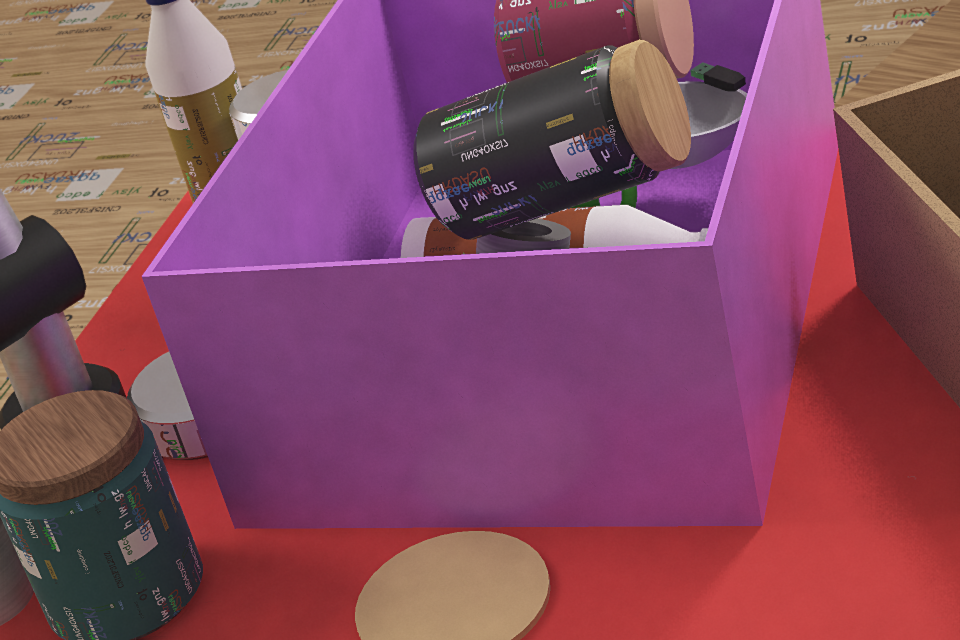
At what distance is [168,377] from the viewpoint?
1.157 meters

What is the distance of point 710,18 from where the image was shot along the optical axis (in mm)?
1256

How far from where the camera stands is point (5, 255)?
1.100 metres

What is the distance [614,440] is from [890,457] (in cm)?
15.1

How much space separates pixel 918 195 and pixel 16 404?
55.8 centimetres

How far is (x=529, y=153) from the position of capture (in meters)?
1.013

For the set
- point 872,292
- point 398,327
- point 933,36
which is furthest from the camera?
point 933,36

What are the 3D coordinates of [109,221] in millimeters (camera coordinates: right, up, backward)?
(-630, 167, -3229)

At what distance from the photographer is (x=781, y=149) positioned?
107.3cm

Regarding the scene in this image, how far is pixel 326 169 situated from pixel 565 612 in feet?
1.238

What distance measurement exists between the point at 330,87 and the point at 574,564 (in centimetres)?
39.0

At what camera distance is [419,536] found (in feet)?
3.376

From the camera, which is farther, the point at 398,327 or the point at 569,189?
the point at 569,189

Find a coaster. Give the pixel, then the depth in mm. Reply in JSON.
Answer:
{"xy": [456, 590], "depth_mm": 978}

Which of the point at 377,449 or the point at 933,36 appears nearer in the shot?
the point at 377,449

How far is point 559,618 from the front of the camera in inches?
37.35

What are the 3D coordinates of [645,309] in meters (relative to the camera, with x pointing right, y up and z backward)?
(0.080, 0.005, -0.915)

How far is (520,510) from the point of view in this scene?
3.313 ft
